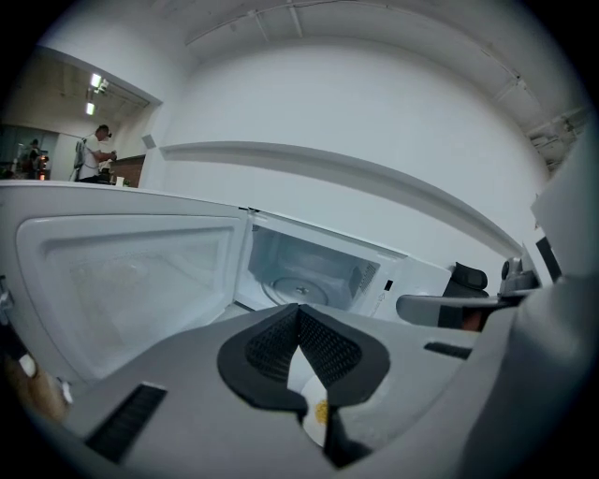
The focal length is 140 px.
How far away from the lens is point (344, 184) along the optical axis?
0.987m

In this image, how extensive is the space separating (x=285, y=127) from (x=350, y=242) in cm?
106.5

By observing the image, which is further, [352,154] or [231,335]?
[352,154]

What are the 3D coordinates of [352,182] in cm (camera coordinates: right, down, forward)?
(39.7, -40.9, 97.4)

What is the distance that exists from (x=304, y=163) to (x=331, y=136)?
0.956ft

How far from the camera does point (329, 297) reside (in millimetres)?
437

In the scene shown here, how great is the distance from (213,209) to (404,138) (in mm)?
1198

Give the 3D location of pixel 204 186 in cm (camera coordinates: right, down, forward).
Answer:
(-98.4, -53.6, 126.8)

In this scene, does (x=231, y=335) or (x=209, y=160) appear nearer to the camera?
(x=231, y=335)

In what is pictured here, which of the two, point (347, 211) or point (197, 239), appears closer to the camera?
point (197, 239)

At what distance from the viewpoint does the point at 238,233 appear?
0.905ft

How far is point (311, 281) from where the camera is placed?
1.682 ft

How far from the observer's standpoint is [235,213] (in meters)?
0.246

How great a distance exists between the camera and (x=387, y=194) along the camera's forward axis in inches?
36.42

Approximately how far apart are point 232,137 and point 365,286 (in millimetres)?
1401

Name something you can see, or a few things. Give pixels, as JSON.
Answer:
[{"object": "plate", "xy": [308, 399]}]

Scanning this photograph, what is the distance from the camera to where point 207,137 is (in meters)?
1.065

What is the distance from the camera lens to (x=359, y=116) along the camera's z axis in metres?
0.771
